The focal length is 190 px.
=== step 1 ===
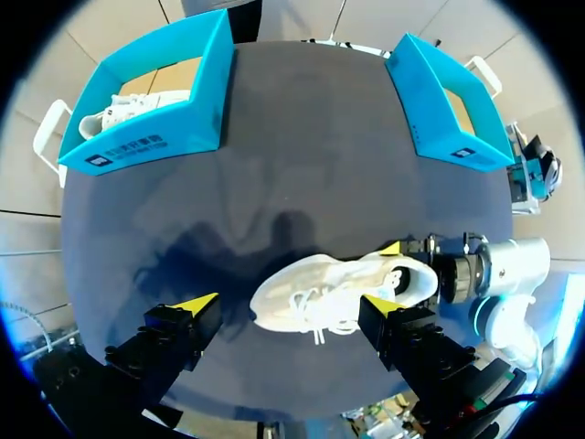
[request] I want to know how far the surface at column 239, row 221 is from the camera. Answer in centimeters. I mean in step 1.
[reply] 31.0
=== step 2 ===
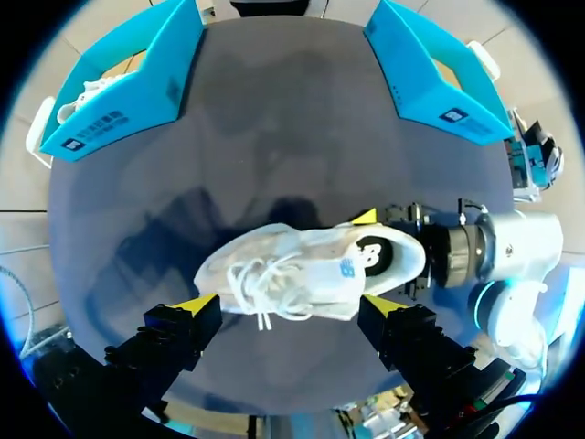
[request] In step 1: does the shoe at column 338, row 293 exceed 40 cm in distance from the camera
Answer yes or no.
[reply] no
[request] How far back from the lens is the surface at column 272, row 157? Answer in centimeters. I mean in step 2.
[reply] 27.4
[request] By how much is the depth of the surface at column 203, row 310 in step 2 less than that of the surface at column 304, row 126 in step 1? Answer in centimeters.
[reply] 23.9
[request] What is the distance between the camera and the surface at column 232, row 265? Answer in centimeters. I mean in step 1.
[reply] 30.6
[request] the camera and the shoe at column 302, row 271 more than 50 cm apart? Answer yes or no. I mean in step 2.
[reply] no
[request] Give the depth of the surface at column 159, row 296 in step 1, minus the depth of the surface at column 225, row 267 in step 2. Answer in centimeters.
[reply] 8.4
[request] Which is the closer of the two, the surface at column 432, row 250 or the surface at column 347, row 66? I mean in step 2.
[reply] surface at column 432, row 250
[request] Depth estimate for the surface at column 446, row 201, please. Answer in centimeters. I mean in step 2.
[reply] 30.7
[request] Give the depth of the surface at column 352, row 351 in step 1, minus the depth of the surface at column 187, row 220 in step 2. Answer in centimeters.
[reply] 5.2
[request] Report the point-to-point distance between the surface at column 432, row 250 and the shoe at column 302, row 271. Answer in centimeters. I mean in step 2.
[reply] 16.6
